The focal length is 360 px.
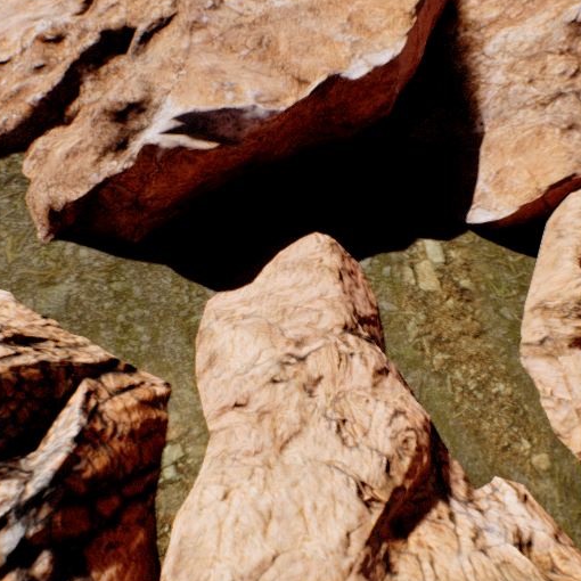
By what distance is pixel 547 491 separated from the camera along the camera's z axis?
16652mm

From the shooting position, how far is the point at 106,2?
25.7 m

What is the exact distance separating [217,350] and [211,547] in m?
7.73

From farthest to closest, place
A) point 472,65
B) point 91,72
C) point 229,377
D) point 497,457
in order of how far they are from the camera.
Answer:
point 472,65
point 91,72
point 497,457
point 229,377

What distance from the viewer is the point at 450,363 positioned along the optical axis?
19.9 meters

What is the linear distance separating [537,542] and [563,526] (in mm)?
2759

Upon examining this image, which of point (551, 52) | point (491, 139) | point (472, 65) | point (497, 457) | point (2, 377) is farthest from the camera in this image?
point (472, 65)

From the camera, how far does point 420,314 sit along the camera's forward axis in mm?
21590

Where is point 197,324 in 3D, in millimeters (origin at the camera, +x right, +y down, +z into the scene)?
(-4779, 1781, 18879)

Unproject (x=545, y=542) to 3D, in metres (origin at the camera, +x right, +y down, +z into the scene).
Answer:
(10.37, 10.30, 14.31)

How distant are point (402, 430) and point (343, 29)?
24.7 metres

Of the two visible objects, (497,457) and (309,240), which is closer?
(497,457)

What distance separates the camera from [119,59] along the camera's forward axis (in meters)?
24.7

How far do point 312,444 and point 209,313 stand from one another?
8613 mm

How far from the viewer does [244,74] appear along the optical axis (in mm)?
22139

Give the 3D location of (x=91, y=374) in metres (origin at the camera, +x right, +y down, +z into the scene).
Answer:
(-7.72, 3.29, 14.26)

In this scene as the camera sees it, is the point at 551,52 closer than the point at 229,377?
No

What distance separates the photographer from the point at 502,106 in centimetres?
2946

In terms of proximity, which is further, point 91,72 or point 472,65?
point 472,65

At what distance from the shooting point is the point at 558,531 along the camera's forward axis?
15347 mm

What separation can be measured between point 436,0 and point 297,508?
33540 mm

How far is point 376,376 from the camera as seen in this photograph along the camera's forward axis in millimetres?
15347

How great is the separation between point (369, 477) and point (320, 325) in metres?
6.63
